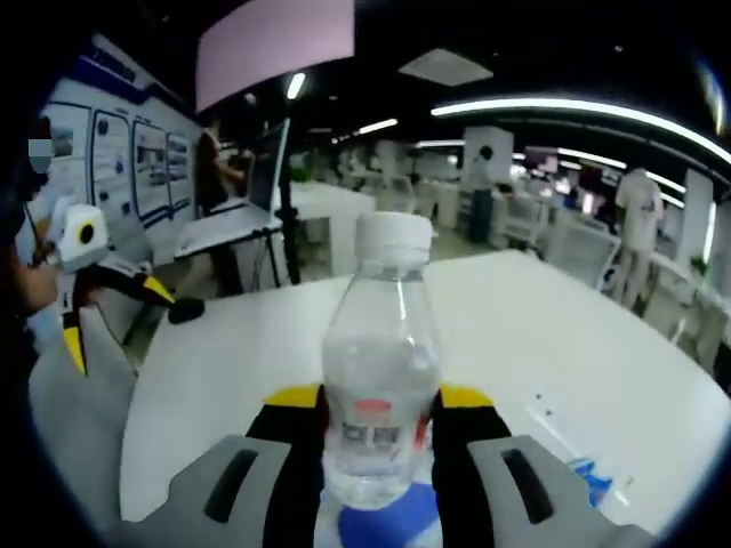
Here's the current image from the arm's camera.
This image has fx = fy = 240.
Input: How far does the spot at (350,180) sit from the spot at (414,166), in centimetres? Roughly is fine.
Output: 157
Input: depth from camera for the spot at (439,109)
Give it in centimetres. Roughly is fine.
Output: 391
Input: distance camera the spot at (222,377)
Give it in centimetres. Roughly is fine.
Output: 29
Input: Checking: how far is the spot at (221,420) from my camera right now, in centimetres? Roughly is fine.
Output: 22
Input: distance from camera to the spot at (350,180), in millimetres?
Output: 5146
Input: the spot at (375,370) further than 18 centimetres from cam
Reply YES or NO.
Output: NO
